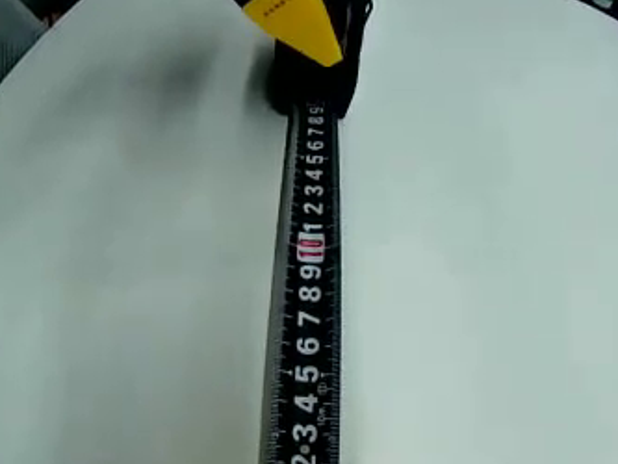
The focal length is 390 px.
Input: the camera and point <372, 346> less than 0.09 metres apart?
Output: no
Input: the camera and point <318, 266> less than 0.1 metres apart?
Output: no
Input: the camera and point <331, 463> less than 0.06 metres apart?
Output: no
Input: the camera and point <160, 108> less than 0.089 metres apart?
Output: no
Input: the camera and point <136, 143> less than 0.44 metres apart?
Output: yes
Input: the camera and point <307, 140> less than 0.08 metres apart?
Output: no
Input: Tell me the distance from the viewpoint to point <13, 396>. Give it in m.
Output: 0.124 metres
Input: Quick check: how far is point <307, 140> from point <372, 346> (m)?
Output: 0.095 metres
